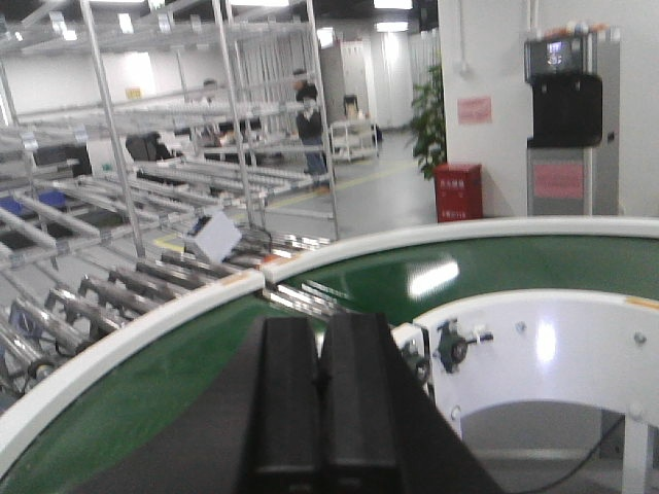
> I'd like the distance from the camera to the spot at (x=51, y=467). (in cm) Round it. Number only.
76
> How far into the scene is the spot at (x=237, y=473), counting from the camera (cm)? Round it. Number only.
7
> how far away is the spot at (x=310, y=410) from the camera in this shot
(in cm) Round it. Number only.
9
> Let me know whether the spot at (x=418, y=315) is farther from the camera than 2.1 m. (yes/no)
No
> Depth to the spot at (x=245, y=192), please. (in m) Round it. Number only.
2.12
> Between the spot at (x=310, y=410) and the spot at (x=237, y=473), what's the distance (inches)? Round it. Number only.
1
